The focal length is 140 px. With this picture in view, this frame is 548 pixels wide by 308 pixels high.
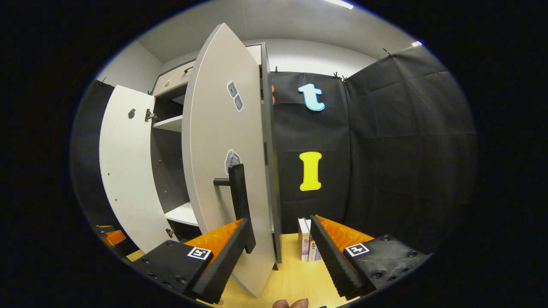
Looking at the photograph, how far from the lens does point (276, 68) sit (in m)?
0.973

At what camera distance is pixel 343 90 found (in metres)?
0.983

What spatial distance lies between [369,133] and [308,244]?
0.882m

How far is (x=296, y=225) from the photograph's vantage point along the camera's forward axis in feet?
3.277

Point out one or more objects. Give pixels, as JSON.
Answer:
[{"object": "table", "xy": [291, 282]}]

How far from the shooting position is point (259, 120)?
0.325 metres

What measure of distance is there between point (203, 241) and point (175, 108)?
765 millimetres

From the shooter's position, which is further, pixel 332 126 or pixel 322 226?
pixel 332 126

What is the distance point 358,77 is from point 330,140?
27.11 inches

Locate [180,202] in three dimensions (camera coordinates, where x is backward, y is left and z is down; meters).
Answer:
(-0.571, 0.509, 0.272)

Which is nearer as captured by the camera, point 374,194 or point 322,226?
point 322,226

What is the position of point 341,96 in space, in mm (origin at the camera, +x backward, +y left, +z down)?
(-980, -577, -593)

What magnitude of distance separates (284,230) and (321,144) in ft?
2.771

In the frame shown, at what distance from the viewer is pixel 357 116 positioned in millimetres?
895

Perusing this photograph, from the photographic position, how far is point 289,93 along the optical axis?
96.4cm

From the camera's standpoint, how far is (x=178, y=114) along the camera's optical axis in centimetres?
58.2

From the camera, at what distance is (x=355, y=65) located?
1.028m

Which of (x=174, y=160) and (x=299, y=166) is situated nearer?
(x=174, y=160)
